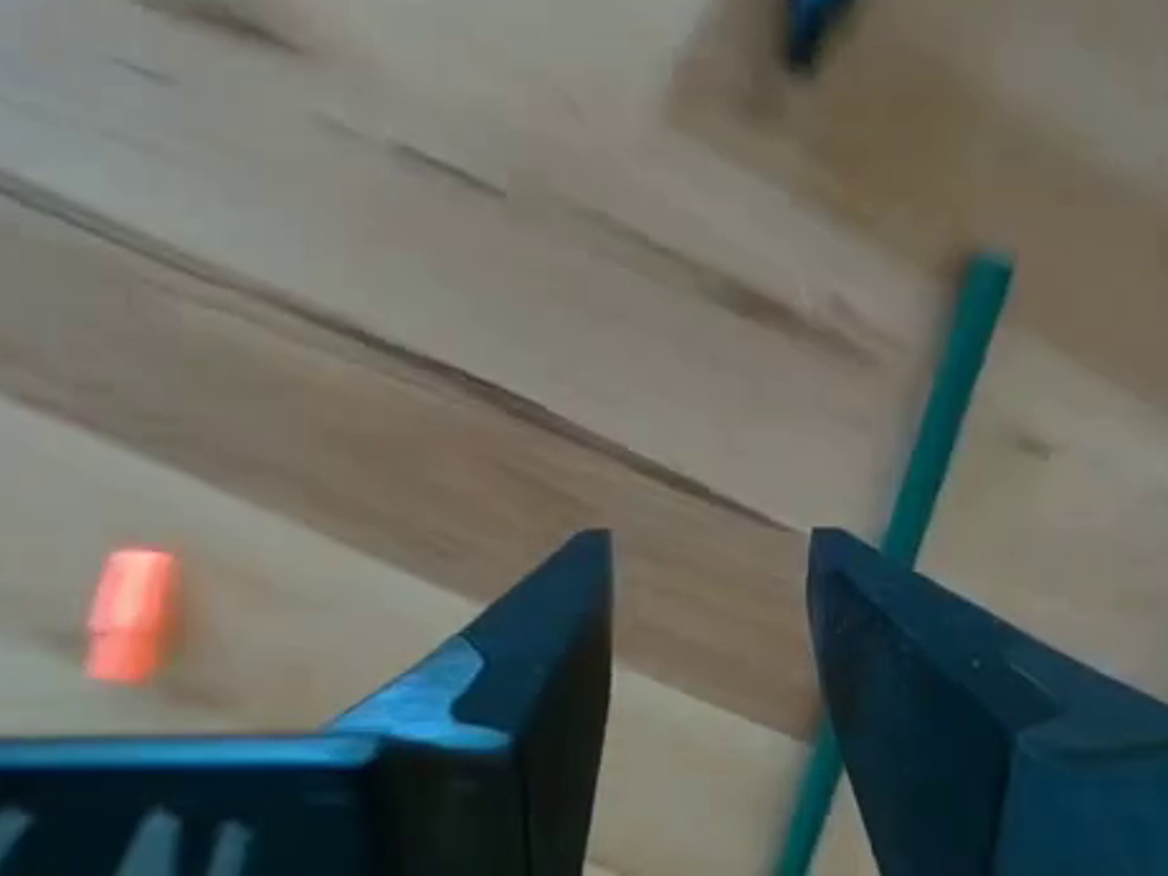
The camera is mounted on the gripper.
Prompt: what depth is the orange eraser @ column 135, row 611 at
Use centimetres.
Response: 16.5 cm

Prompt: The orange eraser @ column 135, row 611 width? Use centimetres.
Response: 1.6 cm

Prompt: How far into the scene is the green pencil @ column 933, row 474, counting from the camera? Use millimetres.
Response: 162 mm

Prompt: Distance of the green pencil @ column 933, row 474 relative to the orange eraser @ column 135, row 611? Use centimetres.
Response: 16.3 cm

